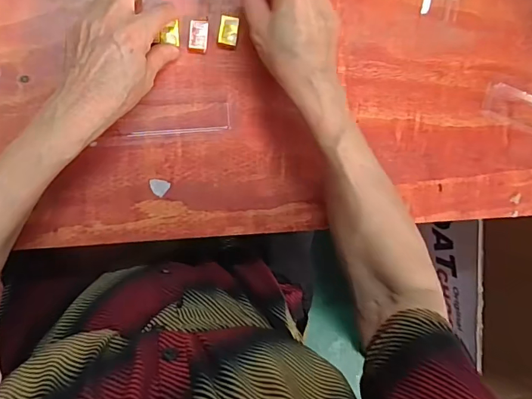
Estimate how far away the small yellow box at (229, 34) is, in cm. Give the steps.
Endpoints: (230, 15), (226, 48)
Real size ≈ 3.0 cm
Size in the image = √((230 − 226)² + (48 − 15)²) = 33 px
Focal length ≈ 440 px
Depth = focal length × real size / size in the image = 440 × 3.0 / 33 = 40.0 cm
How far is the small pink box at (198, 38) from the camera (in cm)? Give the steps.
Endpoints: (199, 19), (197, 52)
Real size ≈ 3.0 cm
Size in the image = √((199 − 197)² + (52 − 19)²) = 33 px
Depth = focal length × real size / size in the image = 440 × 3.0 / 33 = 40.0 cm
